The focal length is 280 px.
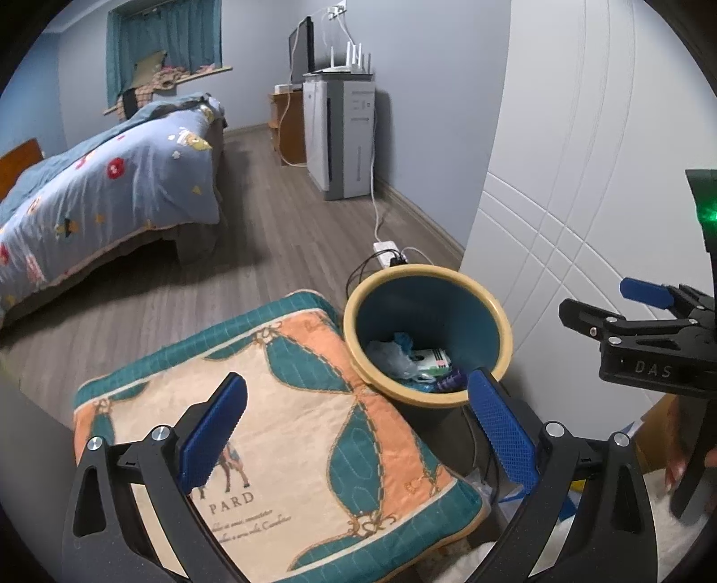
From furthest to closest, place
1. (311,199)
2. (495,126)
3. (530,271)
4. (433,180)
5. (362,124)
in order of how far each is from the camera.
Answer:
(311,199)
(362,124)
(433,180)
(495,126)
(530,271)

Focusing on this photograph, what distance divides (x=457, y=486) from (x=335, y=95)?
123.1 centimetres

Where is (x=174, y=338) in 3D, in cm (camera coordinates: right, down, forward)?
(-53.5, 12.3, 66.4)

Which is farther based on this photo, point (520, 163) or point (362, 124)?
point (362, 124)

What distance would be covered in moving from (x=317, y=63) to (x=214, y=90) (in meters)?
1.98

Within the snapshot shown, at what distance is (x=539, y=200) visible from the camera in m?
0.39

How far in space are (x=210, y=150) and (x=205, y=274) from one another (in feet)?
1.39

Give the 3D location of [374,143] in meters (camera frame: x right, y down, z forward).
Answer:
(0.075, -0.739, 1.195)

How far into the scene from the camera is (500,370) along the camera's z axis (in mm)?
334

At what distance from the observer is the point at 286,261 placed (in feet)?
2.99

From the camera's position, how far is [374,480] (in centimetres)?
25.8

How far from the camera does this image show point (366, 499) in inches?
9.49

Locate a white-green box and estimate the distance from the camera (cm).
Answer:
[433, 359], 54.3 cm

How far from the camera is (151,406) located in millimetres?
301

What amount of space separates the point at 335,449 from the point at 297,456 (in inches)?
1.85

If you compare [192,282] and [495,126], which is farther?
[192,282]

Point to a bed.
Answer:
(99, 180)

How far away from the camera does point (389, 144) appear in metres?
1.09

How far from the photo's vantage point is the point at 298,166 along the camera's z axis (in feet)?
5.27
